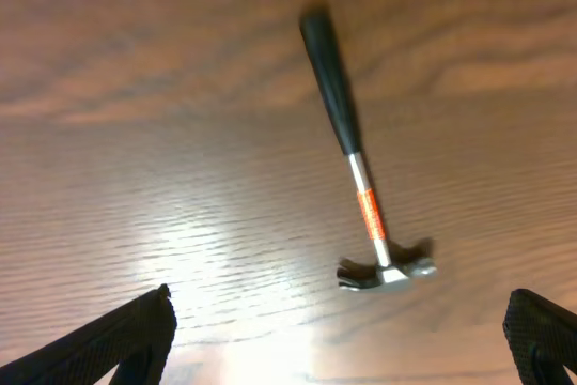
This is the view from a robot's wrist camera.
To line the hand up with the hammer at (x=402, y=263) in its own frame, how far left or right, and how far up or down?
Shift 46 millimetres right and 79 millimetres down.
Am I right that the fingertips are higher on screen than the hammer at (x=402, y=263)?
No.
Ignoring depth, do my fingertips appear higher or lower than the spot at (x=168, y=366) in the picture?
In the picture, the fingertips appear higher than the spot at (x=168, y=366).
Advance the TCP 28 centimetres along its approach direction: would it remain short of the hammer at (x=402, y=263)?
No.
